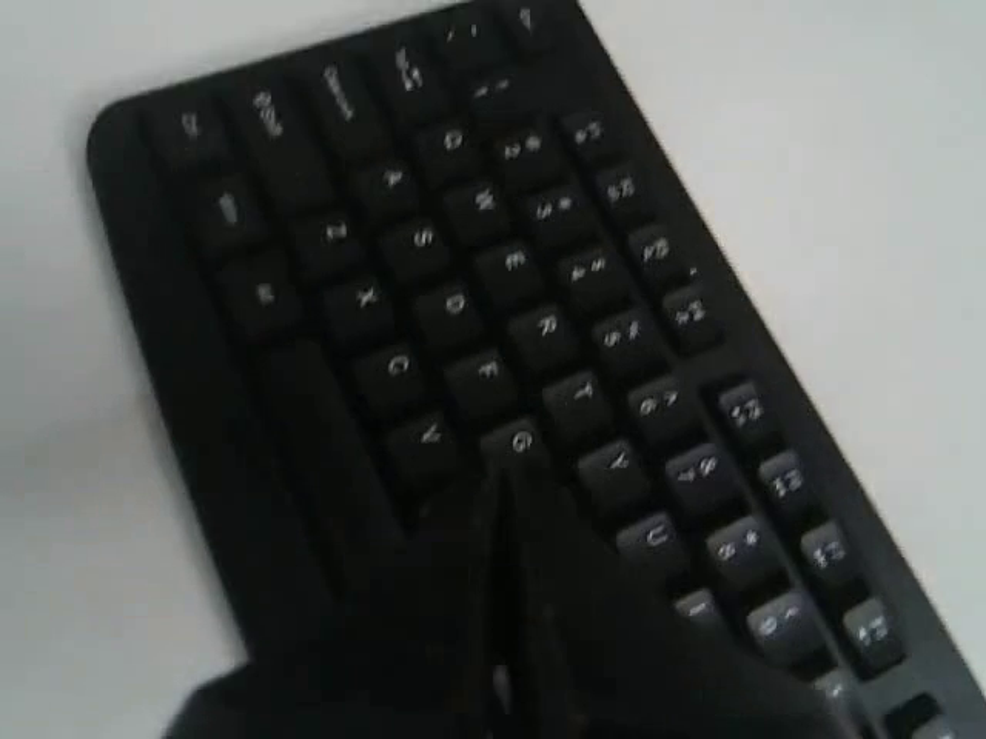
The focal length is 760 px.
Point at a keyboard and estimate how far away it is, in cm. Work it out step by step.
Position in the image: (464, 231)
Edges: (231, 606), (749, 302)
Size in the image = √((749 - 231)² + (606 - 302)²) = 601 px
Actual size ≈ 14.3 cm
Distance = focal length × actual size / size in the image = 760 × 14.3 / 601 = 18.1 cm
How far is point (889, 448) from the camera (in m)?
0.22
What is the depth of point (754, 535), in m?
0.18
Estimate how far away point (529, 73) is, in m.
0.21
